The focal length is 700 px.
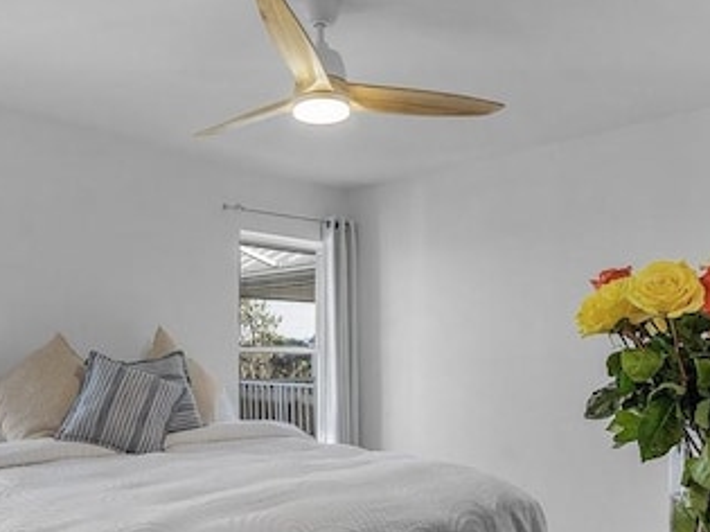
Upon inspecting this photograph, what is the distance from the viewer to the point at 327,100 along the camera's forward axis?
2334 mm

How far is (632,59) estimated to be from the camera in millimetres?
3094

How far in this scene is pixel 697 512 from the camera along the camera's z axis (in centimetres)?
97

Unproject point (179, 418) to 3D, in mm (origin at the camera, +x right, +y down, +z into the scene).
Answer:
(-895, 774, 3425)

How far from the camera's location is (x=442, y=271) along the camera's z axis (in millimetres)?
4750

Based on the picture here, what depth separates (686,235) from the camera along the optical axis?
3720mm

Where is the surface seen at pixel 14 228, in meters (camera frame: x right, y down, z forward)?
(-1.75, -0.19, 3.52)

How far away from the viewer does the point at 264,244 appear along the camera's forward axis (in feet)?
16.3

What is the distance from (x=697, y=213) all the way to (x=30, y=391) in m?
3.42

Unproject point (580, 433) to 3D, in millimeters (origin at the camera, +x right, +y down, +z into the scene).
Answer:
(1273, 964, 3973)

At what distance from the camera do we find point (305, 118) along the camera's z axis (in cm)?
247

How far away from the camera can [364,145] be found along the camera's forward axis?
13.9 ft

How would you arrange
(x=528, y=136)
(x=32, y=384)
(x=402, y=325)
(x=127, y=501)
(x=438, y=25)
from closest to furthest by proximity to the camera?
(x=127, y=501) < (x=438, y=25) < (x=32, y=384) < (x=528, y=136) < (x=402, y=325)

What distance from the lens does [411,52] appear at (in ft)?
9.66

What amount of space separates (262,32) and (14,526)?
1941 mm

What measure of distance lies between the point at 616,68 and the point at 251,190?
95.0 inches

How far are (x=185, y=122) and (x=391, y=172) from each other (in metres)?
1.60

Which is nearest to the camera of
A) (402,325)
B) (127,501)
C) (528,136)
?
(127,501)

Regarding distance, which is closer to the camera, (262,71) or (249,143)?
(262,71)

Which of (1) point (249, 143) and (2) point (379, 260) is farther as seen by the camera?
(2) point (379, 260)

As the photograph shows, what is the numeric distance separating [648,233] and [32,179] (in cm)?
327

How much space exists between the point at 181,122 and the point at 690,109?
8.59ft
